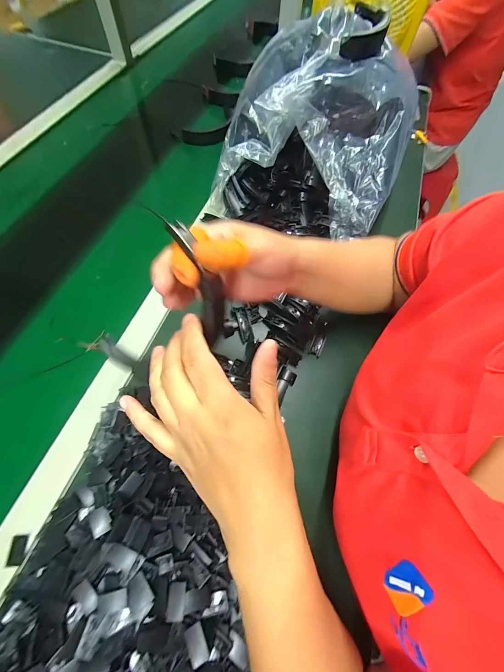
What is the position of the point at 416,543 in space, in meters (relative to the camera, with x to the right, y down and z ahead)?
(0.105, 0.132, 0.176)

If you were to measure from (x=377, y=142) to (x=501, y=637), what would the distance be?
544 mm

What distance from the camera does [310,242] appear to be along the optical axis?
0.29 meters

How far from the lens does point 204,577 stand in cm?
25.8

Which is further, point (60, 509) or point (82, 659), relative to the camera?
point (60, 509)

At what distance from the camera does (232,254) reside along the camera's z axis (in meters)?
0.21

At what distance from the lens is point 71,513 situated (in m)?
0.29

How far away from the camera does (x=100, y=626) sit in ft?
0.79

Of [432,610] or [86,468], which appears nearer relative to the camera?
[432,610]

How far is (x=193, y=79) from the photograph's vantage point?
30.29 inches

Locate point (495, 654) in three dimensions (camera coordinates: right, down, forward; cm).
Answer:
(11.1, 14.5, 12.6)

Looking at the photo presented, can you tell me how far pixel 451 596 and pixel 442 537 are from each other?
1.06 inches

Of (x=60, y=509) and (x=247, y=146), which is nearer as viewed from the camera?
(x=60, y=509)

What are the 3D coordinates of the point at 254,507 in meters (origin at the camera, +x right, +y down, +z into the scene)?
(0.001, 0.106, 0.169)

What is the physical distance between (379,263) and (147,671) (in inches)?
17.97

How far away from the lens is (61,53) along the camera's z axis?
2.324 feet

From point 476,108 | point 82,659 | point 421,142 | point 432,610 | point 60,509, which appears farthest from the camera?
point 476,108

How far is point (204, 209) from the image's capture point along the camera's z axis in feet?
1.63

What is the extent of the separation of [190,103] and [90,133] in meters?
0.25

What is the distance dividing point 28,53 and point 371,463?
3.827 ft

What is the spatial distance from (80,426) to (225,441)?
253mm

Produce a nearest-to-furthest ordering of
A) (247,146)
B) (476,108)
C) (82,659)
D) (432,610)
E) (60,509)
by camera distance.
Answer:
1. (432,610)
2. (82,659)
3. (60,509)
4. (247,146)
5. (476,108)

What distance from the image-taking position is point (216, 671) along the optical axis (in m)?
0.25
